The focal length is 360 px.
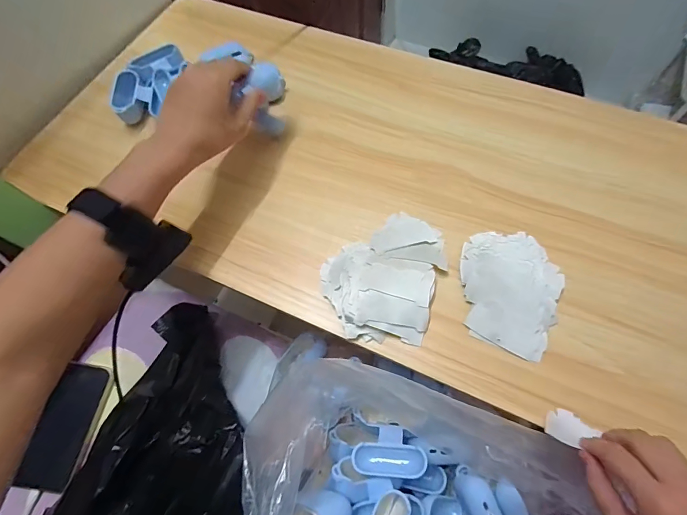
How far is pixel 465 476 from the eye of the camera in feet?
1.083

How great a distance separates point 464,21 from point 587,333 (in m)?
1.430

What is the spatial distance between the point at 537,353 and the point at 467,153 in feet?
0.806

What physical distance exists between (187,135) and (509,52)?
4.693ft

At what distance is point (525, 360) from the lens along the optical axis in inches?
13.37

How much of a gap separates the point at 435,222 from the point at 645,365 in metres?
0.240

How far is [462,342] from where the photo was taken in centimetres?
35.1

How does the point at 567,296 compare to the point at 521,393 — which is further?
the point at 567,296

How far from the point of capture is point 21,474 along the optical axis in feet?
1.522

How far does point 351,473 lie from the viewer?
0.326 metres

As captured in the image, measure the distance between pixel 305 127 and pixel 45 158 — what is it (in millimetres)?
346

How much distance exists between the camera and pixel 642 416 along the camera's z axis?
0.982ft

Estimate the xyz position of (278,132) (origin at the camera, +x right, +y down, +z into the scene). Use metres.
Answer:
(-0.076, -0.149, 0.441)

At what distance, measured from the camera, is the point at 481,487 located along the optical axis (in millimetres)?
317

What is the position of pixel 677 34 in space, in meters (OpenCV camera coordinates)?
(1.038, -0.692, 1.075)

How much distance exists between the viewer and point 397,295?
0.349 metres

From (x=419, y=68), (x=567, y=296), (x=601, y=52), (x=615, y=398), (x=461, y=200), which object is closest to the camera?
(x=615, y=398)

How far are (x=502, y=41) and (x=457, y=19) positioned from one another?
7.60 inches

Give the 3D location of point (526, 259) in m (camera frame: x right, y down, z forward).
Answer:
(0.182, 0.003, 0.350)

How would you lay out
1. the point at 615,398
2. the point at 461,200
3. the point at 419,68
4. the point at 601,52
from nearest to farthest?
1. the point at 615,398
2. the point at 461,200
3. the point at 419,68
4. the point at 601,52

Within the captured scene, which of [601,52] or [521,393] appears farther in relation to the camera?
[601,52]

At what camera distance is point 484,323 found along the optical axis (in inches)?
13.64
